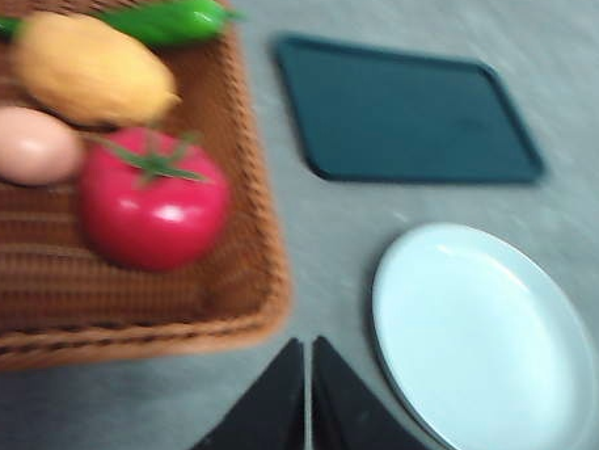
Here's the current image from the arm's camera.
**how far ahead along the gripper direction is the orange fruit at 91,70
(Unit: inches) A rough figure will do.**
10

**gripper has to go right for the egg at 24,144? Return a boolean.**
false

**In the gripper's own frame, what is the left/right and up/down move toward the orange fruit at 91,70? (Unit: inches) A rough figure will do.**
5 to the left, then 1 up

